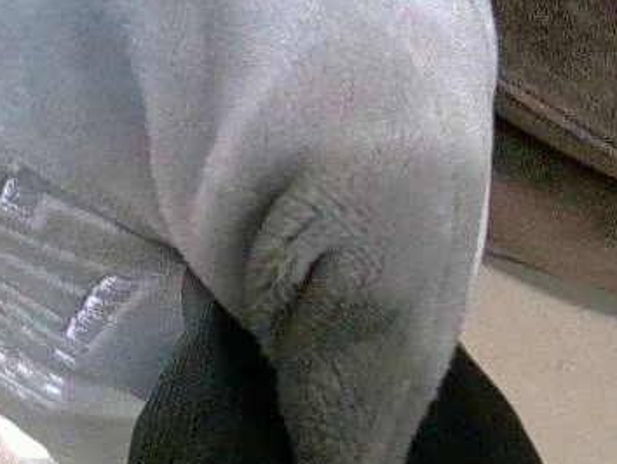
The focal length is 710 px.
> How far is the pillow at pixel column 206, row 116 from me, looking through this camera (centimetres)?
6.9 centimetres
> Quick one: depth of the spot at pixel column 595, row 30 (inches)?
7.9 inches
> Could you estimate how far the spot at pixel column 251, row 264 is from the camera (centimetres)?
6.6 centimetres
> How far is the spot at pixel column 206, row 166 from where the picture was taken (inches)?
2.7 inches
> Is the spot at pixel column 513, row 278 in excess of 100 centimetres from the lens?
no
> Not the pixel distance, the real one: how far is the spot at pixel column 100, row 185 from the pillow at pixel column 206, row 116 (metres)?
0.029 metres
